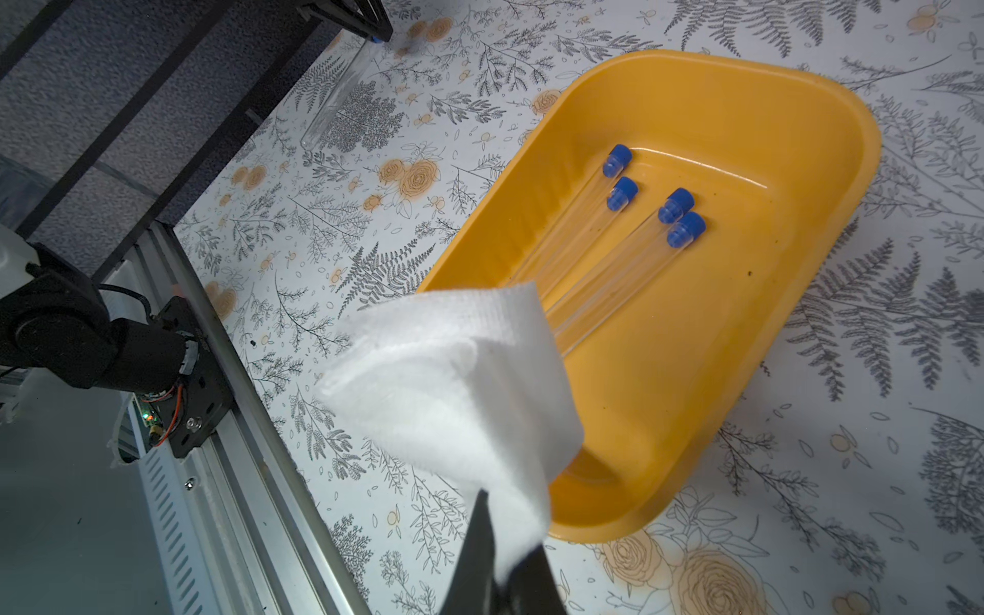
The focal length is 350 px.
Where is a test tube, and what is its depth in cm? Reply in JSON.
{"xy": [616, 278], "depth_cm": 23.6}
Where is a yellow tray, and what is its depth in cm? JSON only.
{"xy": [760, 135], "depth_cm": 20.3}
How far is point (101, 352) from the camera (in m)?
0.305
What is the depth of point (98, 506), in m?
0.350
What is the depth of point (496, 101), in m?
0.345
